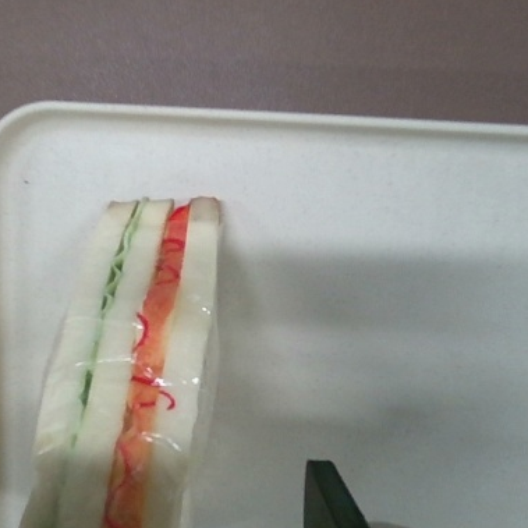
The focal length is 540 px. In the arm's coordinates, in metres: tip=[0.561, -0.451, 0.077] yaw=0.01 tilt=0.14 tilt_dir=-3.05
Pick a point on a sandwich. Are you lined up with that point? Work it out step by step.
Sandwich: at (131, 406)
Spot straight below the gripper: (150, 467)
Error right in the picture ≈ -0.004 m
Error up in the picture ≈ 0.021 m
Picture right, in the arm's axes = (cos(yaw), sin(yaw)) = (cos(0.01), sin(0.01)) = (1.000, 0.010)
Picture up, in the arm's axes = (-sin(yaw), cos(yaw)) = (-0.010, 1.000)
Move = error right * picture right + error up * picture up = -0.004 * (1.000, 0.010) + 0.021 * (-0.010, 1.000) = (-0.004, 0.021) m
New position = tip + move = (0.561, -0.451) + (-0.004, 0.021) = (0.557, -0.430) m
Length of the move = sqrt((-0.004)^2 + 0.021^2) = 0.021 m
Lined up (within 0.02 m)? 0.021 >= 0.02, so no
